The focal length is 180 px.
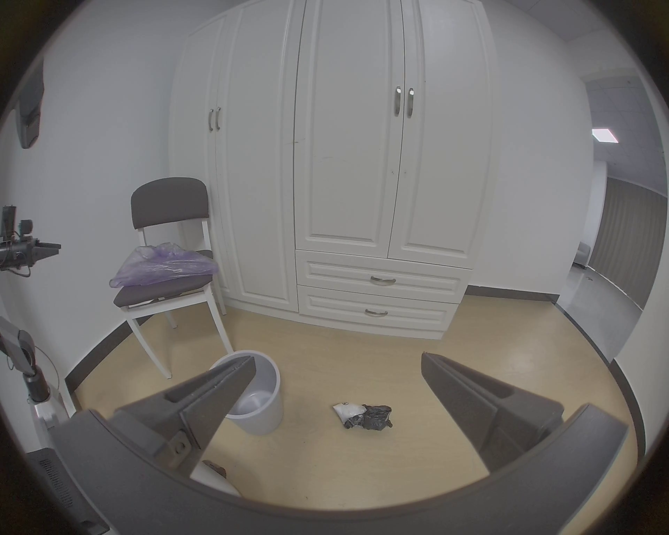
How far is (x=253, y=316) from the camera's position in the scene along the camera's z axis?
1.01 metres

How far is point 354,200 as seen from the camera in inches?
26.02

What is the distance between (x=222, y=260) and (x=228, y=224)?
0.22 meters

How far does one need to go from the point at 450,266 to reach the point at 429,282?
0.12 metres

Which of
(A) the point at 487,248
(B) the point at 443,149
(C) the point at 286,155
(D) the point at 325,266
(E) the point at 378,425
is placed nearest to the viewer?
(E) the point at 378,425

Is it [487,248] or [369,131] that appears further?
[487,248]

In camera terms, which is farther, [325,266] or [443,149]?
[325,266]

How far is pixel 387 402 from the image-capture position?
0.59 metres

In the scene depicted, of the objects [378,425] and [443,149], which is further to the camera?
[443,149]

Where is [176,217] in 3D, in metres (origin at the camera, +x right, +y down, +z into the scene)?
(-0.740, -0.233, 0.655)

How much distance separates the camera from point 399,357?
2.605 ft

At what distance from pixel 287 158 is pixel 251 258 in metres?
0.50

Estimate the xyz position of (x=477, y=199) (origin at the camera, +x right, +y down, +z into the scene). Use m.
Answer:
(0.552, -0.263, 0.562)

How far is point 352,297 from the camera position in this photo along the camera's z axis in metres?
0.85

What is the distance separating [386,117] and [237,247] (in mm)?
863

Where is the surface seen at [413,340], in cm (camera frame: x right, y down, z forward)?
(42.4, 39.3, 89.2)

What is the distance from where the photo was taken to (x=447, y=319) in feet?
2.64

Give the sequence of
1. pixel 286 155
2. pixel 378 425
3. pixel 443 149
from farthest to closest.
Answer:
pixel 286 155 → pixel 443 149 → pixel 378 425

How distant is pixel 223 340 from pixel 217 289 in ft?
1.40

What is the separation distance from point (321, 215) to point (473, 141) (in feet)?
2.15

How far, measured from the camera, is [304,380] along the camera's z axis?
26.54 inches

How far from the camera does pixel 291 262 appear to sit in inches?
32.47

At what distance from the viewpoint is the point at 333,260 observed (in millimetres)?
779
